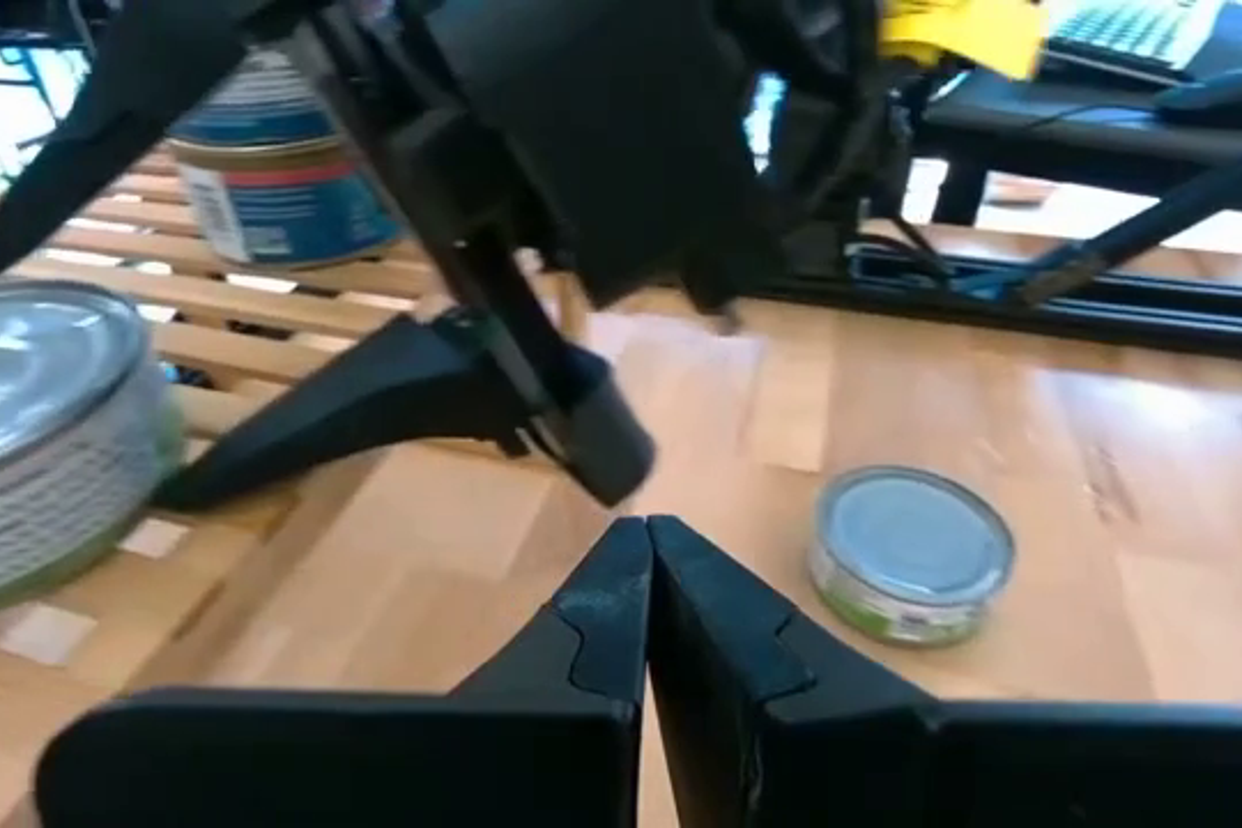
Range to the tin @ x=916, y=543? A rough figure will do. Approximately 33 centimetres.
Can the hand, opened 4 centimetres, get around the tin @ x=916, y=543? No
